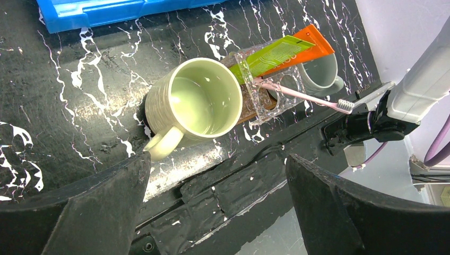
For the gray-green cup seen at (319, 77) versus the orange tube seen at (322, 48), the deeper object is the gray-green cup.
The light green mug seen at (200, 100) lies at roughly 0.334 m from the camera.
